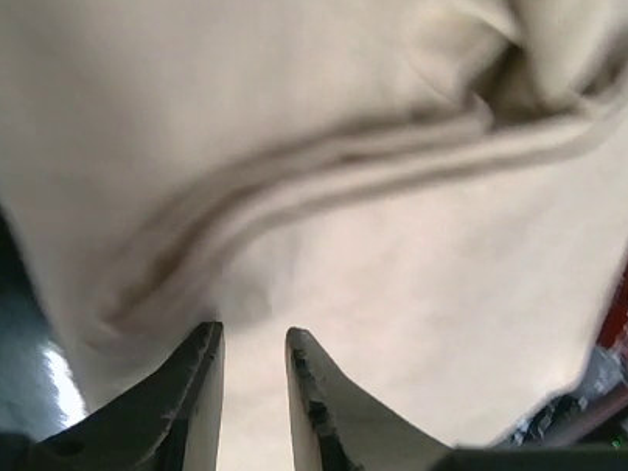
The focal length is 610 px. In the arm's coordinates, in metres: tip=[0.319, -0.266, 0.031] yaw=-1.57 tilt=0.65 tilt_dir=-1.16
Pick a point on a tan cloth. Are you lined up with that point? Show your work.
Tan cloth: at (372, 118)
Where the gripper would land if lowered vertically: (226, 315)
Gap right in the picture ≈ 0.047 m
Gap up in the picture ≈ 0.042 m
Picture right, in the arm's axes = (cos(yaw), sin(yaw)) = (cos(-1.57), sin(-1.57)) = (0.001, -1.000)
Picture up, in the arm's axes = (-sin(yaw), cos(yaw)) = (1.000, 0.001)
Move = gap right * picture right + gap up * picture up = 0.047 * (0.001, -1.000) + 0.042 * (1.000, 0.001) = (0.042, -0.047) m
New position = tip + move = (0.319, -0.266) + (0.042, -0.047) = (0.361, -0.313) m
Distance to move = sqrt(0.042^2 + (-0.047)^2) = 0.063 m
Lined up (within 0.02 m)? 0.063 >= 0.02, so no
